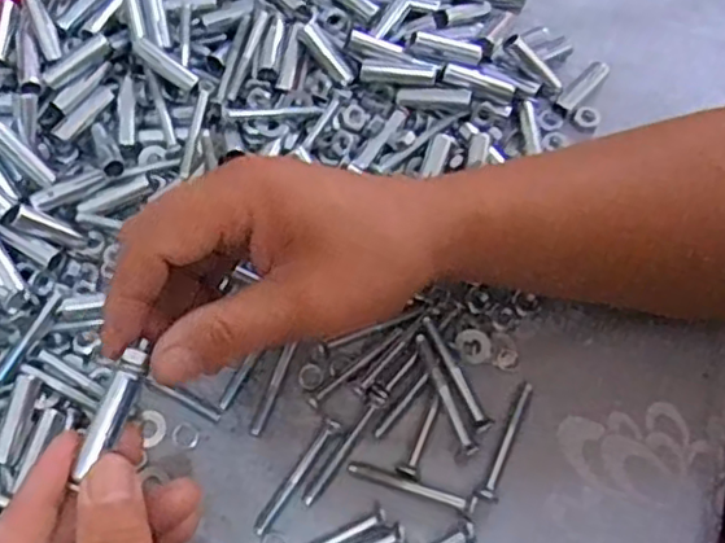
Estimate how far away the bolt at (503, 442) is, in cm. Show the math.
Opposite edges: (531, 385), (483, 499)
True size: about 5.5 cm
Size in the image = sqrt((531 - 483)^2 + (499 - 385)^2) = 124 px
Focal length: about 780 px
Distance from the camera = focal length * true size / size in the image = 780 * 5.5 / 124 = 34.6 cm
